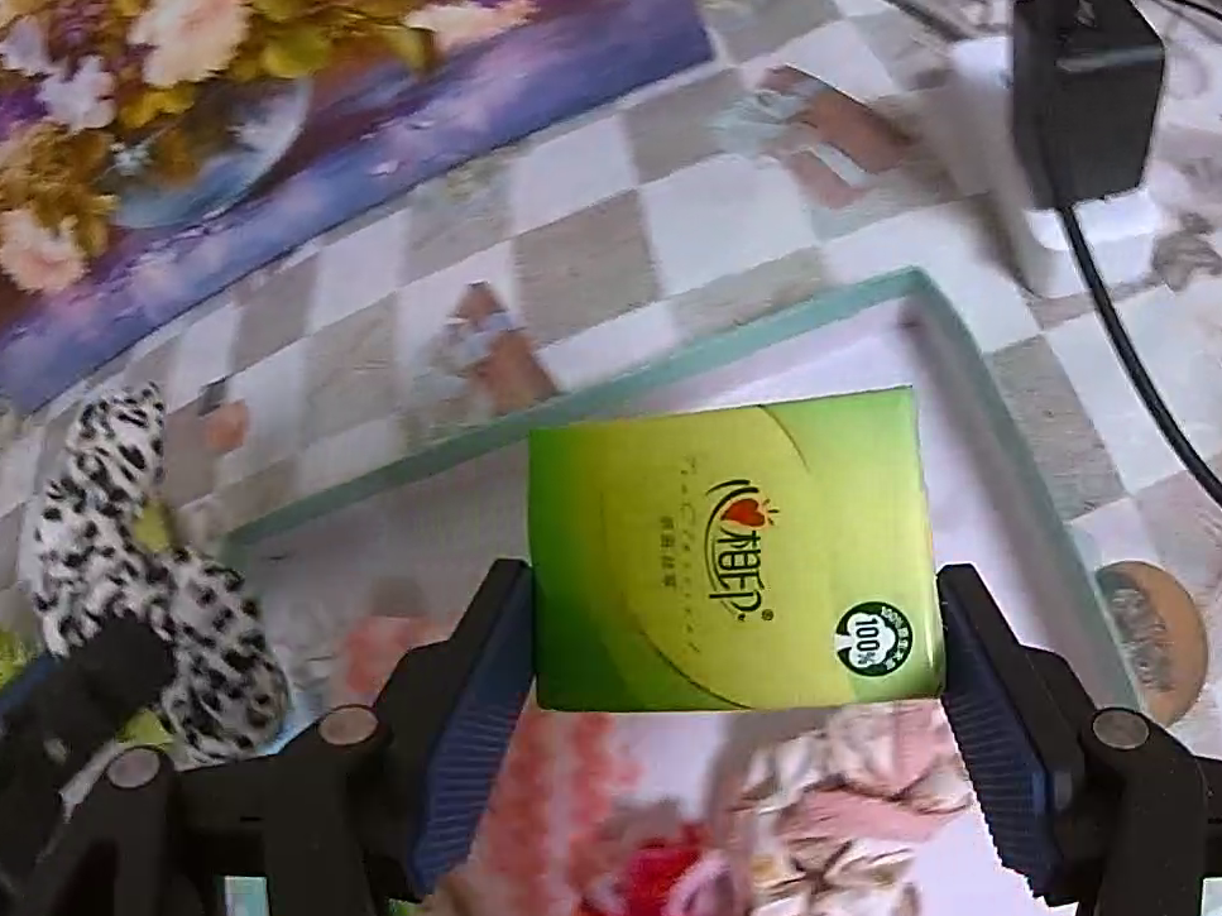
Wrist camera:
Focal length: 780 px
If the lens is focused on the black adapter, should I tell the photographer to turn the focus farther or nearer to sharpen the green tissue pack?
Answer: Nearer.
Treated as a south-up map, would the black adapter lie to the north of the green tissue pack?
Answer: No.
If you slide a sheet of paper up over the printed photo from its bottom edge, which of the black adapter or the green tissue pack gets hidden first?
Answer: The green tissue pack.
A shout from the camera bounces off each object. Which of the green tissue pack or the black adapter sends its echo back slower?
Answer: The black adapter.
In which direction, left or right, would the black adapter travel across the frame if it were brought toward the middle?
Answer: Left.
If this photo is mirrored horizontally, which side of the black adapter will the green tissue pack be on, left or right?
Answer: Right.
